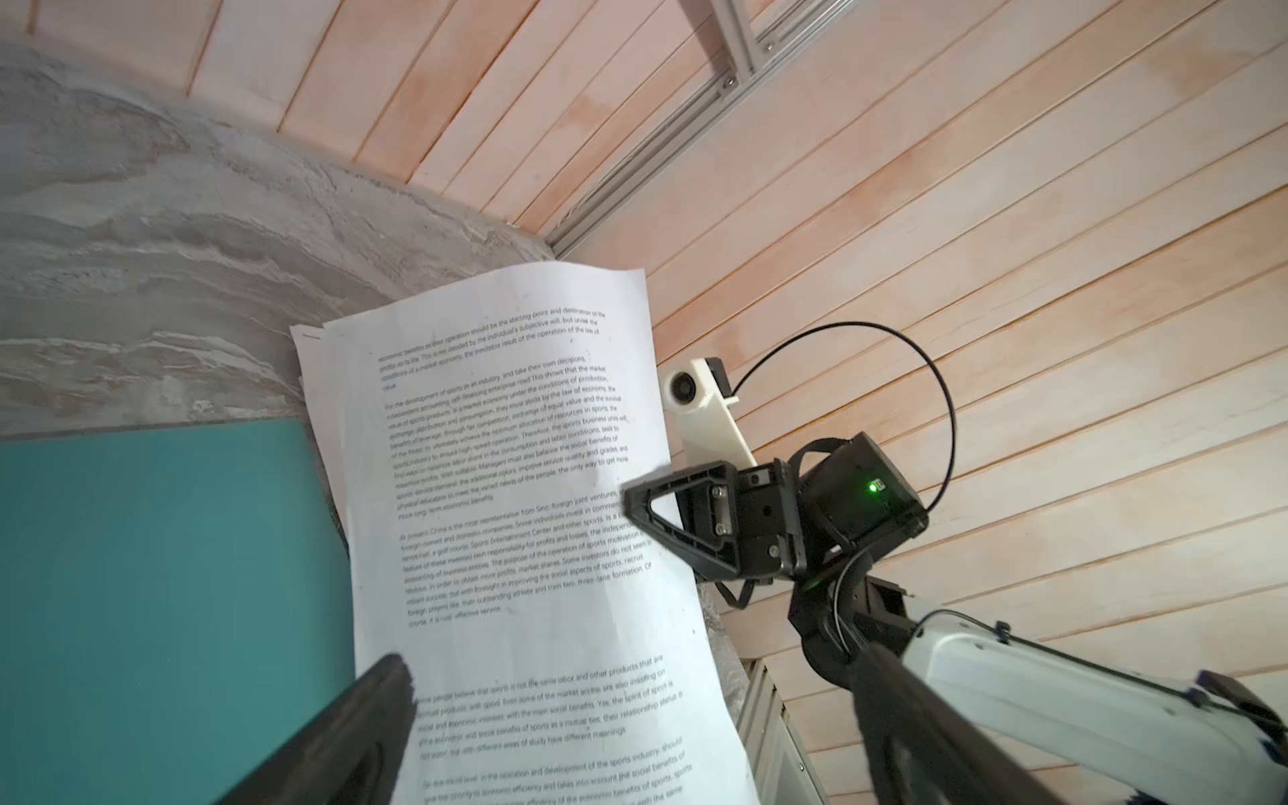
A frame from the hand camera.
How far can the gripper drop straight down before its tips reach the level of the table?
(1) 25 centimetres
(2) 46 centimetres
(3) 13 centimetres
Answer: (1) 25 centimetres
